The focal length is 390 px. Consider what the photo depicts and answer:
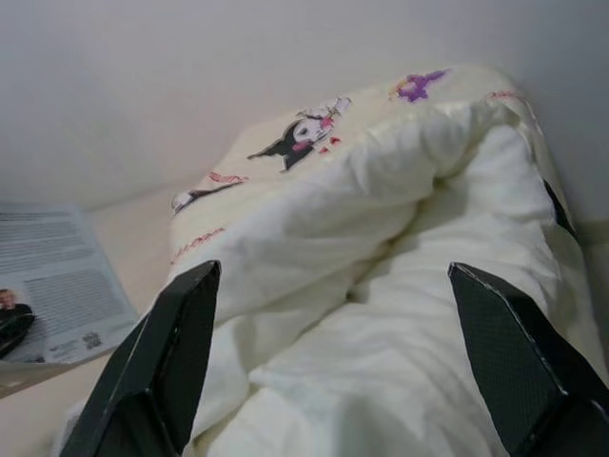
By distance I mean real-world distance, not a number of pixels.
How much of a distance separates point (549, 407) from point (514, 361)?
0.012 m

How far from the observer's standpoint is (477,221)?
293 mm

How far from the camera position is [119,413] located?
0.063 metres

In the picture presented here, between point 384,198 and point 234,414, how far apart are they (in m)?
0.187

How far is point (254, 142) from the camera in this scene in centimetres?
94.0

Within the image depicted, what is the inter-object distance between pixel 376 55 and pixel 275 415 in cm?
82.2

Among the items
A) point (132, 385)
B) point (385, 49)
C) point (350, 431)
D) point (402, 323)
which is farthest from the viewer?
point (385, 49)

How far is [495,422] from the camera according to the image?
8.6 centimetres

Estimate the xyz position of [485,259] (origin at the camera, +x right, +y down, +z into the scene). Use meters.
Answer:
(0.127, 0.026, 0.269)

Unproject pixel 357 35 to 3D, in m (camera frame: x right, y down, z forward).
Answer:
(0.117, -0.404, 0.835)

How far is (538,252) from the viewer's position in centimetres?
25.8

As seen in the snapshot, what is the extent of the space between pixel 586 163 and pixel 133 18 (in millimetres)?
1093

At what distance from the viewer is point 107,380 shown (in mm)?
68

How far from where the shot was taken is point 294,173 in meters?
0.711

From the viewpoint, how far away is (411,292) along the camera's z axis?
0.886ft

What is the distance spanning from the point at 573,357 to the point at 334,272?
9.08 inches

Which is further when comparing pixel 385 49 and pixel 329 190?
pixel 385 49

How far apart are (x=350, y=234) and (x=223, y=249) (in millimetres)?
96

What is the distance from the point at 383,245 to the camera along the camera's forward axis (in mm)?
330

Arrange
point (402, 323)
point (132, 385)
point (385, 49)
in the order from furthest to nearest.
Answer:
1. point (385, 49)
2. point (402, 323)
3. point (132, 385)

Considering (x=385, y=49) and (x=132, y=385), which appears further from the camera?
(x=385, y=49)

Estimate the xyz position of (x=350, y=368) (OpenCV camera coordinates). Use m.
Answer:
(0.026, 0.081, 0.213)

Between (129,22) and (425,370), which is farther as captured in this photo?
(129,22)
